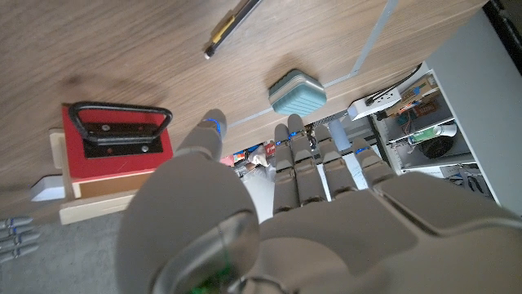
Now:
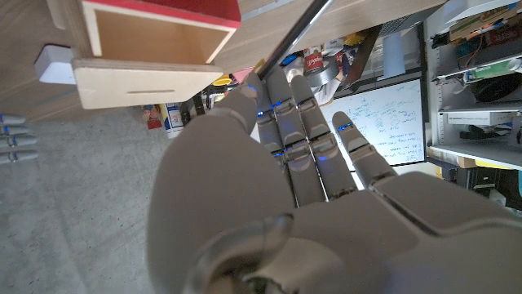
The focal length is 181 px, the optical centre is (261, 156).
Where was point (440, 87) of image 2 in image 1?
[395, 149]
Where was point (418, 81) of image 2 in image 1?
[375, 146]
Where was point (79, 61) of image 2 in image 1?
[64, 205]
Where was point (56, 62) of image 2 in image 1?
[49, 188]
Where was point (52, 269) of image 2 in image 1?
out of view
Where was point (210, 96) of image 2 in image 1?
hidden
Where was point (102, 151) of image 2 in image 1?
[75, 249]
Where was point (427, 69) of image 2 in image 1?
[380, 136]
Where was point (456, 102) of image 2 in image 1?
[413, 160]
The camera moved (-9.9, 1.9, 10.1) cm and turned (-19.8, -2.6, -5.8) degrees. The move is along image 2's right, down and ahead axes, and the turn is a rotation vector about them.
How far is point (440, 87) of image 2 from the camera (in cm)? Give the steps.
In image 1: (395, 149)
Lens distortion: small, but non-square pixels can throw off triangulation
Estimated depth ~ 169.8 cm
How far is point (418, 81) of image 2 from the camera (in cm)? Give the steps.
In image 1: (375, 146)
Lens distortion: small, but non-square pixels can throw off triangulation
Estimated depth ~ 167.4 cm
